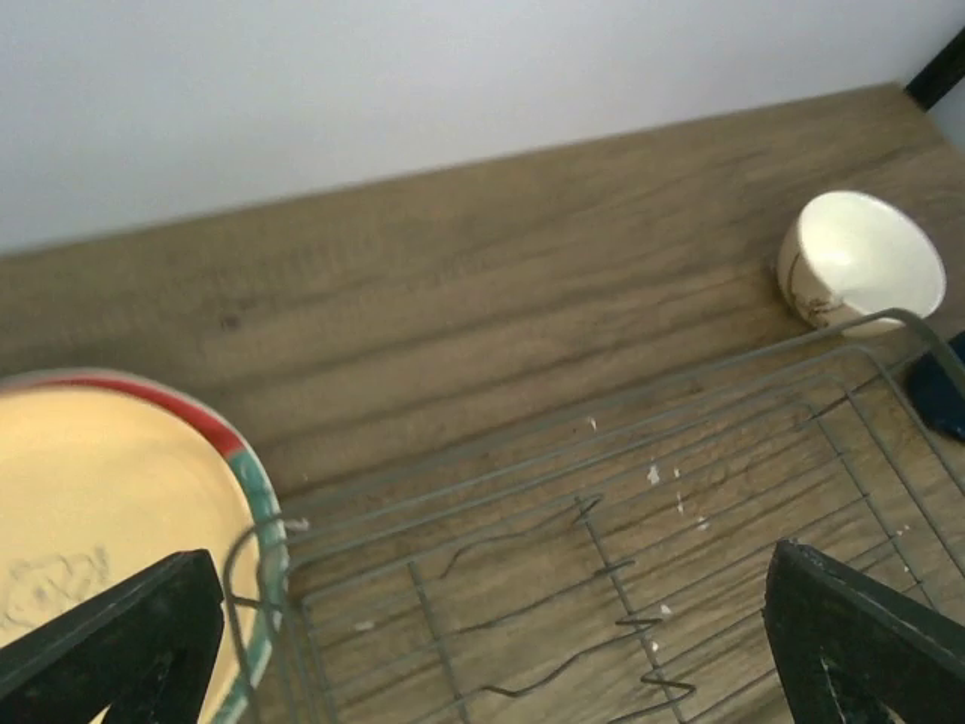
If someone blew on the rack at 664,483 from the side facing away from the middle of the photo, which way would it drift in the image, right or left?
left

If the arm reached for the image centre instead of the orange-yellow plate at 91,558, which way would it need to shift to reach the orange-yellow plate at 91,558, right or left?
left

